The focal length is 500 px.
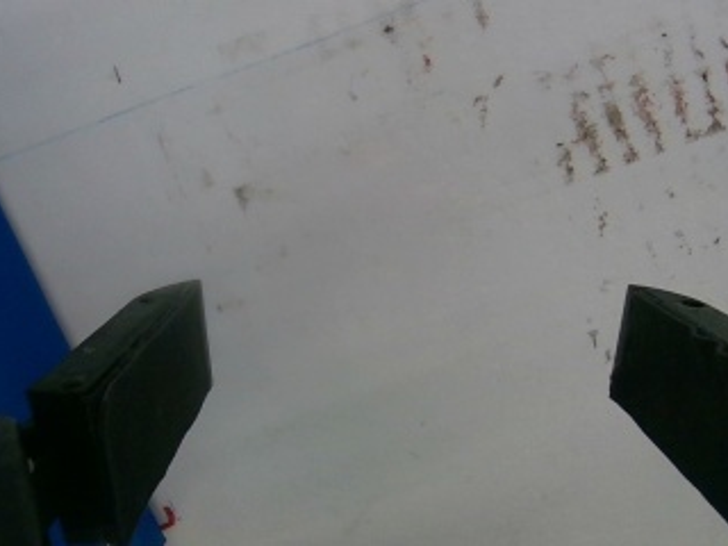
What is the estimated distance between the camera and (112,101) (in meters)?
0.17

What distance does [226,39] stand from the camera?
167mm

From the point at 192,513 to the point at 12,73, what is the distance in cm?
17.8

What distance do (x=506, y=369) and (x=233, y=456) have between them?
0.374 feet

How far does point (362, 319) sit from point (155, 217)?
0.277ft

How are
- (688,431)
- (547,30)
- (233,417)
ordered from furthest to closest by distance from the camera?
(233,417), (547,30), (688,431)

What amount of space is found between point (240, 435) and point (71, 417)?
14.2 cm

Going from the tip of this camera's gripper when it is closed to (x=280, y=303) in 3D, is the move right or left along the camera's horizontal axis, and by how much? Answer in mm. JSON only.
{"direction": "left", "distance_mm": 40}

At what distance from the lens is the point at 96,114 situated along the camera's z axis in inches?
6.70

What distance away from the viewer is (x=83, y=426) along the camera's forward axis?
62 mm

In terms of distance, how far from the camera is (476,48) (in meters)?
0.17

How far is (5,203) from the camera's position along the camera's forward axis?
0.572 feet

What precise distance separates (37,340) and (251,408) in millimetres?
79

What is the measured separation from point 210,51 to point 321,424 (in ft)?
0.47

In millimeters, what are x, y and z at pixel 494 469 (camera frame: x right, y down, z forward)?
(54, 81, 203)

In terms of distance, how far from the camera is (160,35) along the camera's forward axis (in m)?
0.17

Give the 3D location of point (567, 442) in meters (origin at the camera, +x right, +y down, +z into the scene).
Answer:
(0.083, 0.069, 0.201)

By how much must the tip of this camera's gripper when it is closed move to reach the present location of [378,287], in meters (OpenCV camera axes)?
(-0.003, -0.002, 0.072)

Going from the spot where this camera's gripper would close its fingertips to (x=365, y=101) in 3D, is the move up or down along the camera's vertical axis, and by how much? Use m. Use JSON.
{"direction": "up", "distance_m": 0.068}

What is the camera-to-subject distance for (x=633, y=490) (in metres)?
0.21

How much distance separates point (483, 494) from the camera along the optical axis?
205 mm

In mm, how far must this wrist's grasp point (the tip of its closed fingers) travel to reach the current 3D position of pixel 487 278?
83

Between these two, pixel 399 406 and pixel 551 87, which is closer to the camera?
pixel 551 87

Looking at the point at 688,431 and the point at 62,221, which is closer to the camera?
the point at 688,431

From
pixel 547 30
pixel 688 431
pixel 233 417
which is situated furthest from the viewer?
pixel 233 417

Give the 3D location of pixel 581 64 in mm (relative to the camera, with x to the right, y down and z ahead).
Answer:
(76, -73, 173)

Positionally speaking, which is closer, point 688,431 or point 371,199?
point 688,431
